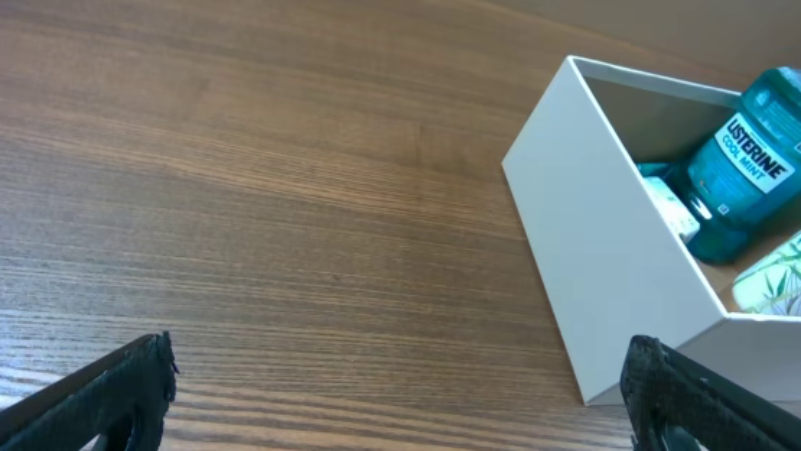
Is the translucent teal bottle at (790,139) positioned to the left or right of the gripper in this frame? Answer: right
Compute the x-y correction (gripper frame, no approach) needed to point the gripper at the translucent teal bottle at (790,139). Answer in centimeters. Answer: 24.7 centimeters right; 2.7 centimeters down
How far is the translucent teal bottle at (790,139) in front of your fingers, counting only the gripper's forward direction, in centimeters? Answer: 20.9 centimeters
